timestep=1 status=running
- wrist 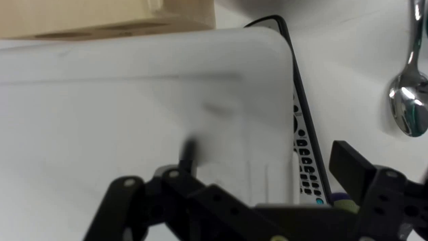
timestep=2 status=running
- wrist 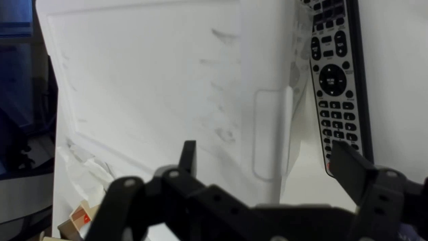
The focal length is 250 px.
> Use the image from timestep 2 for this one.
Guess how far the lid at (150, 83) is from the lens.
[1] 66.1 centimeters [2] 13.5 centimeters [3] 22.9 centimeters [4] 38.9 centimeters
3
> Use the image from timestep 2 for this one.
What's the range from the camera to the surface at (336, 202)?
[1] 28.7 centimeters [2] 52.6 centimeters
1
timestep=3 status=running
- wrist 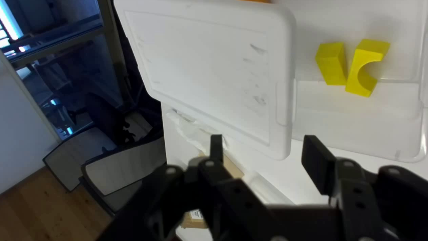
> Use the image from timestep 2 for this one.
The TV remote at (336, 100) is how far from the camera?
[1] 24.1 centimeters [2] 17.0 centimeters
1
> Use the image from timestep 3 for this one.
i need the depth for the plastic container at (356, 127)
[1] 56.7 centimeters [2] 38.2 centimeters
2
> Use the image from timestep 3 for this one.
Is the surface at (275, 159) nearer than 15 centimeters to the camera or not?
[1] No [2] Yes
1
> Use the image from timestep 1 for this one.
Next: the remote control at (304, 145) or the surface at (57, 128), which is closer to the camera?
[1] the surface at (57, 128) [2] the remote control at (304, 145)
1
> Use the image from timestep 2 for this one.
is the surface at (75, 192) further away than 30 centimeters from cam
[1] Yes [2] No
1
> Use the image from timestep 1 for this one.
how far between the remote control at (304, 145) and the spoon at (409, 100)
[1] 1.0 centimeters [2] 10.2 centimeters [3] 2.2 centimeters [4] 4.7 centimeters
2
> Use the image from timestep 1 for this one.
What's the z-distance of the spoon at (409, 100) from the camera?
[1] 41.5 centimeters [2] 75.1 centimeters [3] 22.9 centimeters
3
